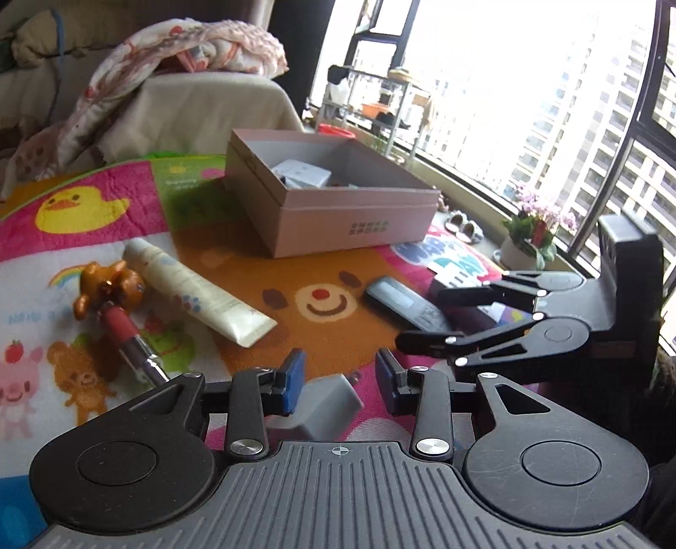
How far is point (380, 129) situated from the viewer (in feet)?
8.201

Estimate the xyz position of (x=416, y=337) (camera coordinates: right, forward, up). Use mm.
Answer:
(54, 212, -40)

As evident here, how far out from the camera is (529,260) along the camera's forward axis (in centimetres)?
148.2

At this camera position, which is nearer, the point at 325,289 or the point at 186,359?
the point at 186,359

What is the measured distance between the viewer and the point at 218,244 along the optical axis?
10.88 inches

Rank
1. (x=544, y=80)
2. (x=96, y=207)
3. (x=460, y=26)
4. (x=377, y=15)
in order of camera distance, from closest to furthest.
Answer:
(x=96, y=207) < (x=544, y=80) < (x=460, y=26) < (x=377, y=15)

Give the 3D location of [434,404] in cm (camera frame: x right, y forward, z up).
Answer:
(2.5, 7.8, -3.4)

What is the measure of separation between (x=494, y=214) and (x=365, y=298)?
193.7 centimetres

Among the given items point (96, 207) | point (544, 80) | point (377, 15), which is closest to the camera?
point (96, 207)

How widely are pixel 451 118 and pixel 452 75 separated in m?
0.381

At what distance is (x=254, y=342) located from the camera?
20.3 cm

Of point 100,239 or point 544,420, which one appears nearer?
point 544,420

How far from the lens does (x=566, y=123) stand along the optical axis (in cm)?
154.1

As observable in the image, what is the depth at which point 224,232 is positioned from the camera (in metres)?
0.293

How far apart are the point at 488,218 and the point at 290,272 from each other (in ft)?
6.493

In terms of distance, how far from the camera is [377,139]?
7.674ft

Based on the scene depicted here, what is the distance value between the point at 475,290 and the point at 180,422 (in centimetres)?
25.5

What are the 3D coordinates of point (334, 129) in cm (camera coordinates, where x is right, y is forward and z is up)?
(-4.3, 261.7, 133.9)

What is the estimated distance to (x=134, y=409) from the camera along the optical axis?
65 millimetres

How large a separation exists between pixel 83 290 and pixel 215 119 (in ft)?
1.273

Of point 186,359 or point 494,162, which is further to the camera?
point 494,162

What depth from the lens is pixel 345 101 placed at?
247.0cm

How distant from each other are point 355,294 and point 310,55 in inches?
40.90
